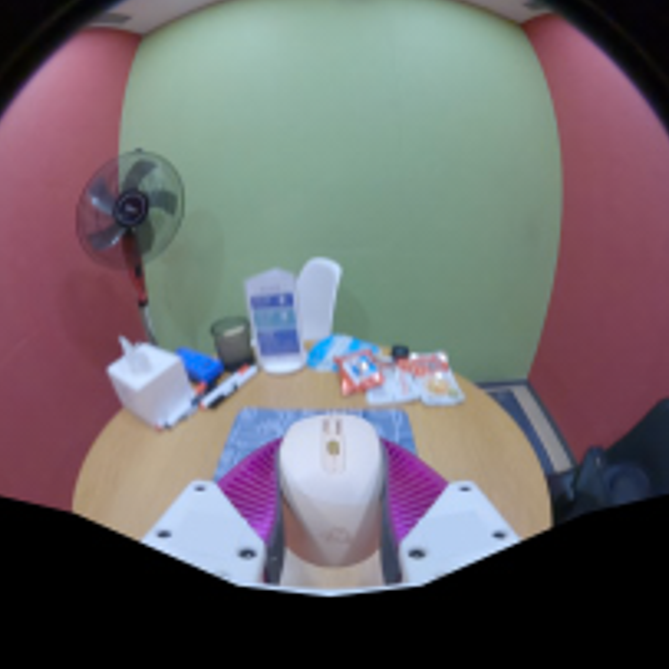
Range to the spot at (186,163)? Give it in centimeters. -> The estimated depth of the spot at (186,163) from the camera is 105.6 centimeters.
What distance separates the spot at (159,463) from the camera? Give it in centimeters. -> The spot at (159,463) sits 37.4 centimeters from the camera.
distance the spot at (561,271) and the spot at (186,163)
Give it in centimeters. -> Measured in 3D, the distance from the spot at (561,271) to the spot at (186,163) is 202.0 centimeters.
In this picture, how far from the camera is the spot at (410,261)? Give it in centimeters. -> From where the picture was taken, the spot at (410,261) is about 128.8 centimeters away.
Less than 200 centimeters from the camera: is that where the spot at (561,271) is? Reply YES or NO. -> YES
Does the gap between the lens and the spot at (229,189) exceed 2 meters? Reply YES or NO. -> NO
